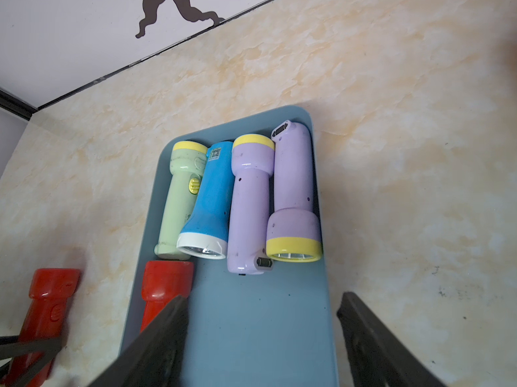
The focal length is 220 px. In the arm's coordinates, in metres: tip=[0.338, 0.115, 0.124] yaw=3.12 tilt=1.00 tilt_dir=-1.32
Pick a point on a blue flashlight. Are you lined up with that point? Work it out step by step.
Blue flashlight: pixel (202, 240)
Where the gripper would land, going straight down: (317, 309)
Offset right in the image ≈ -0.088 m
Offset up in the image ≈ 0.050 m
Image right, in the arm's axes = (cos(yaw), sin(yaw)) = (cos(3.12), sin(3.12)) = (-1.000, 0.022)
Image up, in the arm's axes = (-sin(yaw), cos(yaw)) = (-0.022, -1.000)
Move = offset right × image right + offset up × image up = -0.088 × (-1.000, 0.022) + 0.050 × (-0.022, -1.000) = (0.087, -0.052) m
Target = tip + move = (0.338, 0.115) + (0.087, -0.052) = (0.425, 0.063) m
Length of the move = √(0.087² + (-0.052)²) = 0.101 m
Lined up (within 0.02 m)? 0.101 ≥ 0.02, so no
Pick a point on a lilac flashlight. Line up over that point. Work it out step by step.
Lilac flashlight: pixel (253, 148)
Where the gripper would land, going straight down: (317, 309)
Offset right in the image ≈ -0.039 m
Offset up in the image ≈ 0.128 m
Image right, in the arm's axes = (cos(yaw), sin(yaw)) = (cos(3.12), sin(3.12)) = (-1.000, 0.022)
Image up, in the arm's axes = (-sin(yaw), cos(yaw)) = (-0.022, -1.000)
Move = offset right × image right + offset up × image up = -0.039 × (-1.000, 0.022) + 0.128 × (-0.022, -1.000) = (0.036, -0.129) m
Target = tip + move = (0.338, 0.115) + (0.036, -0.129) = (0.374, -0.014) m
Length of the move = √(0.036² + (-0.129)²) = 0.134 m
Already lined up (within 0.02 m)? 0.134 ≥ 0.02, so no
